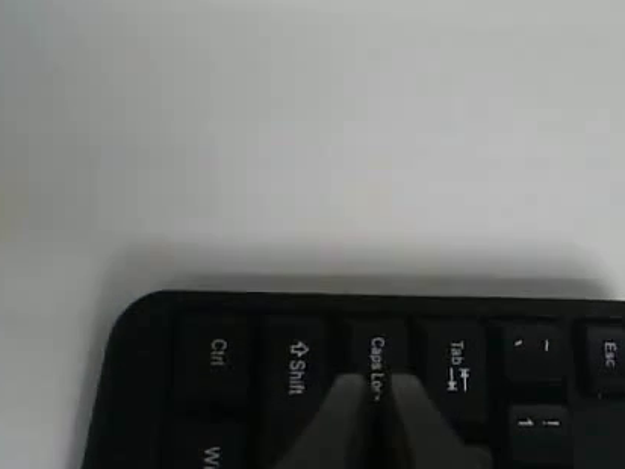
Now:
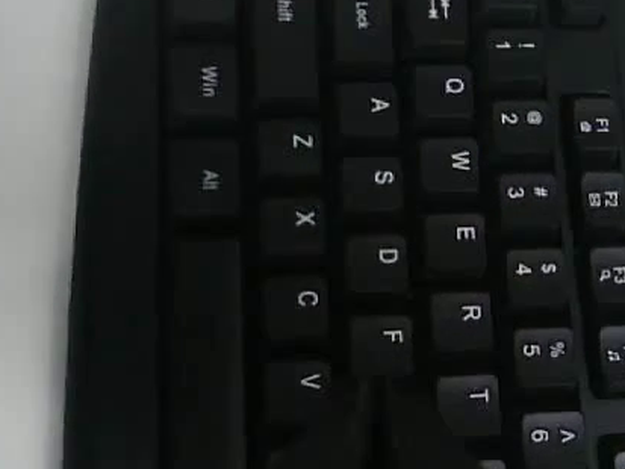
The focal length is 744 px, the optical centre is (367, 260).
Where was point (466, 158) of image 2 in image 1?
out of view
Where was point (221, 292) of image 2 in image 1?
out of view
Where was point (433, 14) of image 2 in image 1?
[452, 386]
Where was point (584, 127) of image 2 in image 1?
out of view
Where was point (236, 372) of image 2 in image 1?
out of view
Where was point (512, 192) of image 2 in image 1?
out of view
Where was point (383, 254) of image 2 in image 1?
out of view
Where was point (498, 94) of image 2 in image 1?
out of view
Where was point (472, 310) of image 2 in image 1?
out of view
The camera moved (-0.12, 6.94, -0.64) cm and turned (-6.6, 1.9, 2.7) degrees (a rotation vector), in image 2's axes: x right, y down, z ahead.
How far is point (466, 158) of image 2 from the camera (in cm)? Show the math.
Same point in image 1: out of view, so can't triangulate
Estimated depth: about 18.0 cm
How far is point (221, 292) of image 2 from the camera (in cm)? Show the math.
Same point in image 1: out of view, so can't triangulate
Estimated depth: about 16.7 cm
